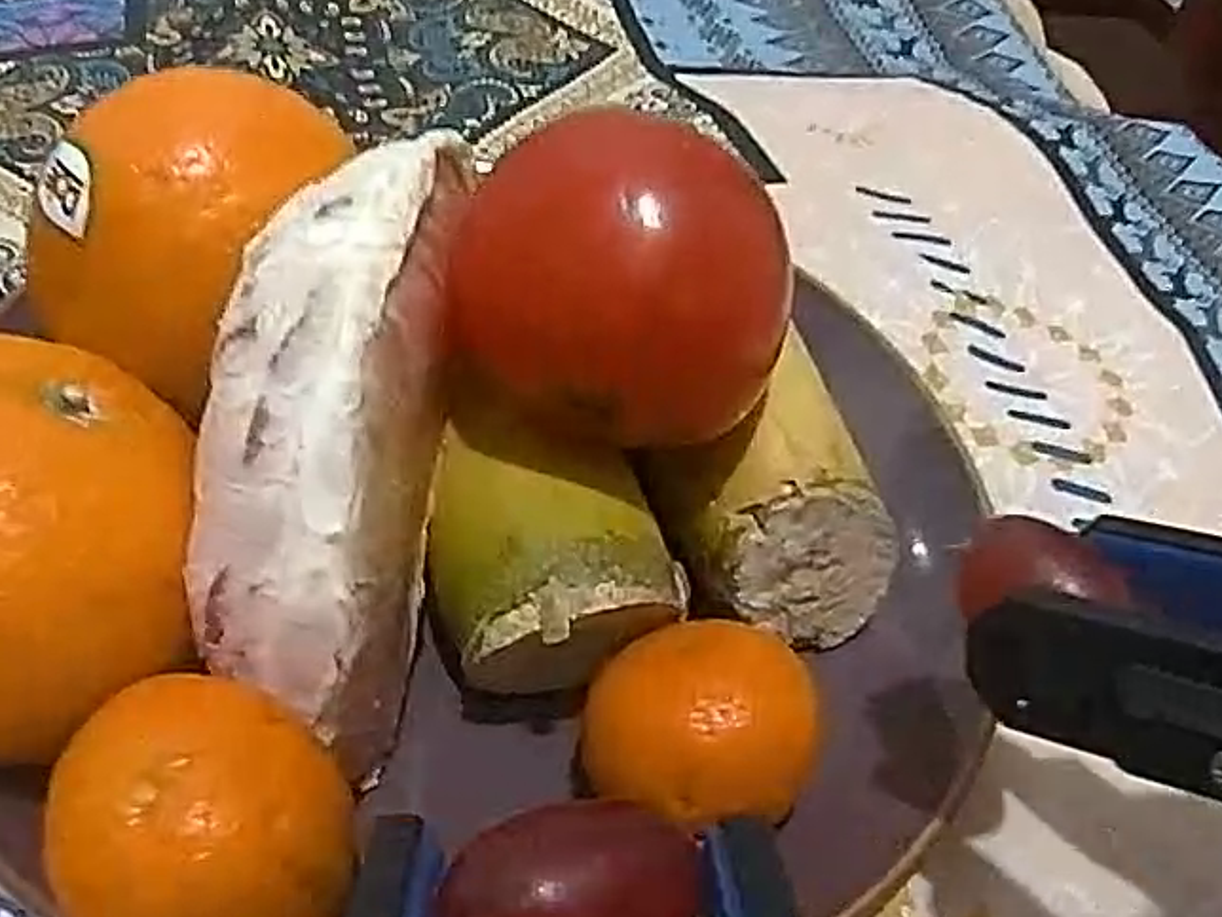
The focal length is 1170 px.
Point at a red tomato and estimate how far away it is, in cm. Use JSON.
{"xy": [613, 259], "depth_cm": 14.9}
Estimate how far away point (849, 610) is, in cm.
19.1
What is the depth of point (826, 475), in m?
0.176
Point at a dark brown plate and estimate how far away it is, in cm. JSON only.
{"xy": [898, 712], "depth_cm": 18.2}
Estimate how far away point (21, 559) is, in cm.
13.2
